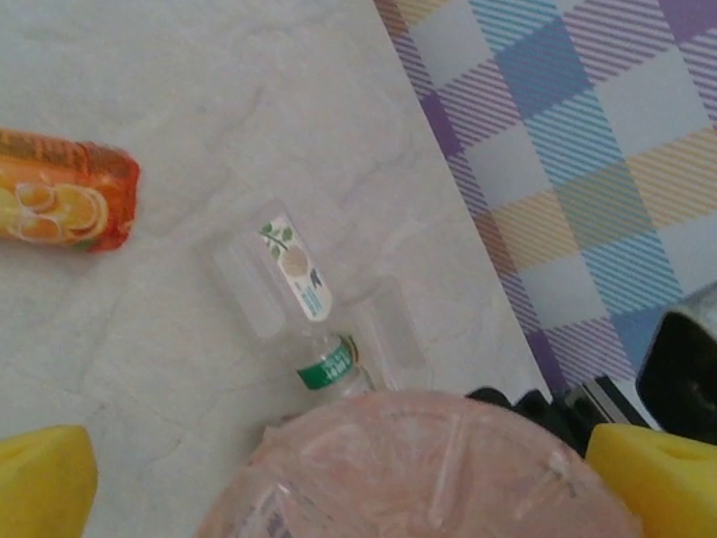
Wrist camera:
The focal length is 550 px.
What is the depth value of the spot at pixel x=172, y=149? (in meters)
0.401
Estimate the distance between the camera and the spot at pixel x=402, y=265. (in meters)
0.555
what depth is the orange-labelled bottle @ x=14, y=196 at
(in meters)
0.264
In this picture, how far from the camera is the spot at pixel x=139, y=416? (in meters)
0.336
